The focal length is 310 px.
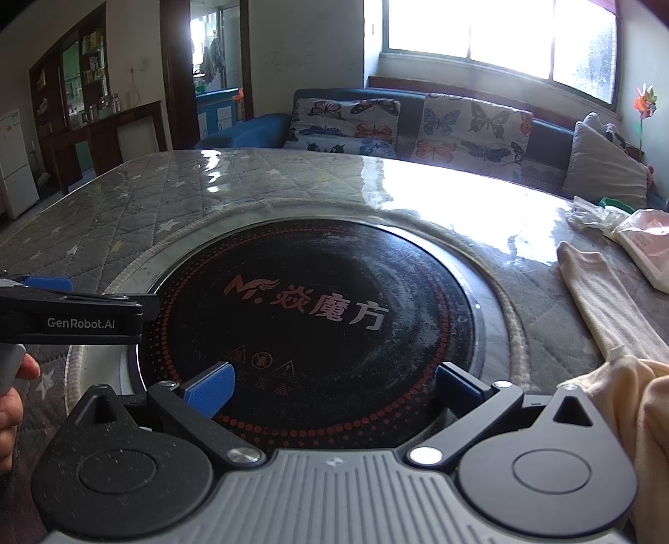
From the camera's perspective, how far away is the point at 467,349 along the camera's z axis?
0.172 metres

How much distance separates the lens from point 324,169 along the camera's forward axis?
41.5cm

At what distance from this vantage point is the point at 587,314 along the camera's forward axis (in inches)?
6.92

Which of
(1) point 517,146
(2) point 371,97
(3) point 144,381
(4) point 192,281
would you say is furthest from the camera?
(2) point 371,97

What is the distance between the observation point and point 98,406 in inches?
2.63

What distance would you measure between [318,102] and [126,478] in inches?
74.42

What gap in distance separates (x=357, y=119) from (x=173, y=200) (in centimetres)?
146.1

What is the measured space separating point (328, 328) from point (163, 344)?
0.105 meters

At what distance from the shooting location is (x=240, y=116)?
319.9 centimetres

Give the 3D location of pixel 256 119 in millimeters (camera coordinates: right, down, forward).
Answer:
(-449, -978, 1559)

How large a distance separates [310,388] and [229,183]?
0.324m

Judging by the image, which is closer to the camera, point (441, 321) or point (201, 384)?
point (201, 384)

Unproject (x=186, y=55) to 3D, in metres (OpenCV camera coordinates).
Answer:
(-1.258, -1.984, 1.849)

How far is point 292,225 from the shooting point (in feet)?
0.940

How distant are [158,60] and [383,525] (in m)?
2.953

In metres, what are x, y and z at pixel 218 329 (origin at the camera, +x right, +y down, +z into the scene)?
(-0.073, 0.025, 0.185)

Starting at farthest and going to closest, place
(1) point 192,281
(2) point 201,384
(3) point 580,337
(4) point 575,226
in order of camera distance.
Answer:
(4) point 575,226 > (1) point 192,281 > (3) point 580,337 > (2) point 201,384

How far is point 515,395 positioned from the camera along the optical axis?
0.077m

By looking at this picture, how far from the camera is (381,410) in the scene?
5.65 inches

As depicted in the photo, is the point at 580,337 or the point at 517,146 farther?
the point at 517,146

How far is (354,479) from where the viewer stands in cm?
5.0

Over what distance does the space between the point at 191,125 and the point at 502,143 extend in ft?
8.040
